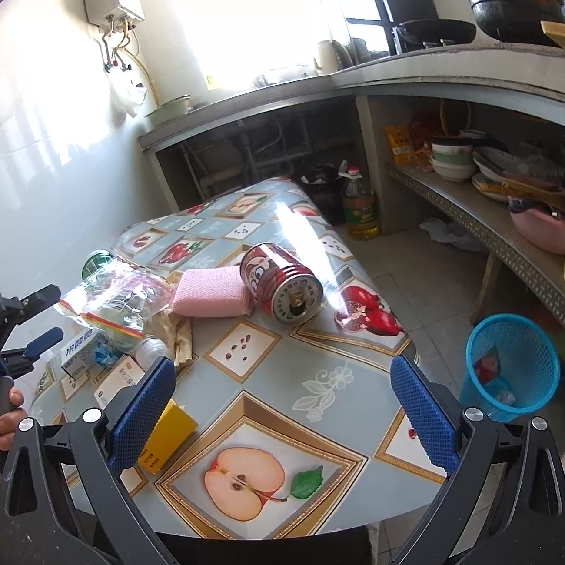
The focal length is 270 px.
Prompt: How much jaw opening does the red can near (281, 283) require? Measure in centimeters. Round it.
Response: around 6 centimeters

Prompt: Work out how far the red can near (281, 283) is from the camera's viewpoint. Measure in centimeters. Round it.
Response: around 25 centimeters

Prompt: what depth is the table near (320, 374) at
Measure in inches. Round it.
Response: around 9 inches

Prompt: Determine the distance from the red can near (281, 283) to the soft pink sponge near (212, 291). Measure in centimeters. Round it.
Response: around 11 centimeters

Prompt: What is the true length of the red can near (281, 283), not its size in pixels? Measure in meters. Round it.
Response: around 0.10 meters

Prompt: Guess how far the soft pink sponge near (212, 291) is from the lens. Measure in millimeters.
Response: around 321 millimeters

